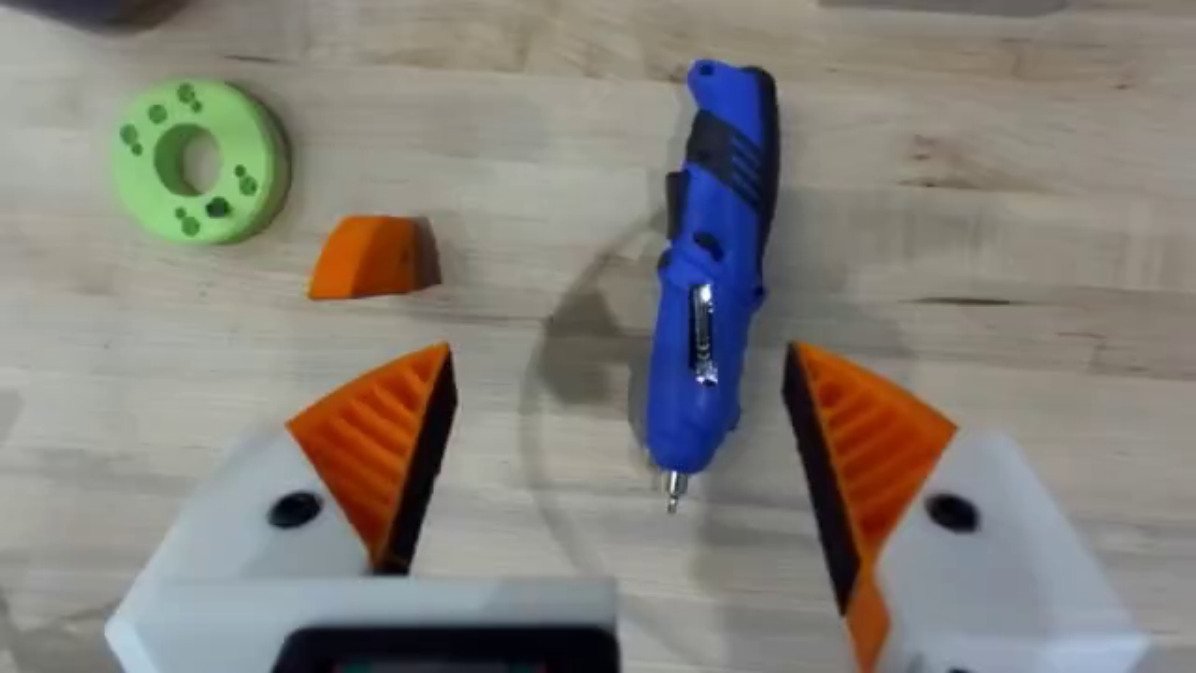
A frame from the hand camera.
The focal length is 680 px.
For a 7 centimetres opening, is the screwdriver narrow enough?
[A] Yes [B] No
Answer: A
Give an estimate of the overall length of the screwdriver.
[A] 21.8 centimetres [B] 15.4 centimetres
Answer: A
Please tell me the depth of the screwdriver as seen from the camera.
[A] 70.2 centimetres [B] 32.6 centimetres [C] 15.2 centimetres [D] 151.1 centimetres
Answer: B
